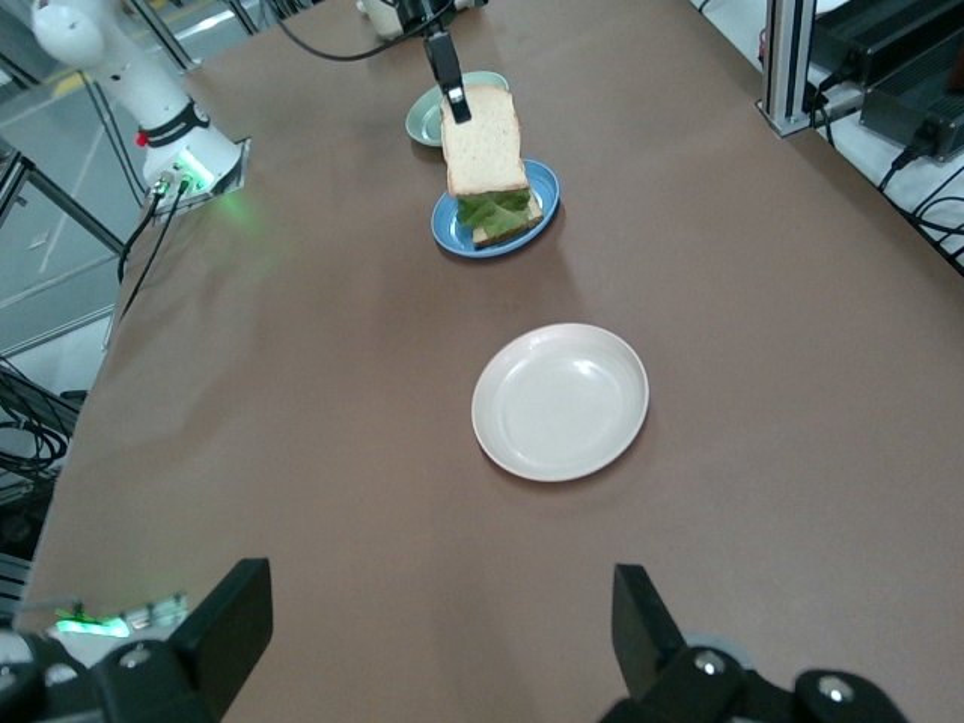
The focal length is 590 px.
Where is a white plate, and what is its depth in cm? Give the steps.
Position in the image: (561, 399)
Edges: (479, 443), (641, 362)
Apparent size = √((641 - 479)² + (443 - 362)²) = 181 px
Physical size ≈ 19.8 cm
Distance from the camera = focal length · physical size / apparent size = 590 · 19.8 / 181 = 64.5 cm
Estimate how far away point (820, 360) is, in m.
0.592
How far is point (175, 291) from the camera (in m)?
1.068
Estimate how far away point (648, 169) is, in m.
0.832
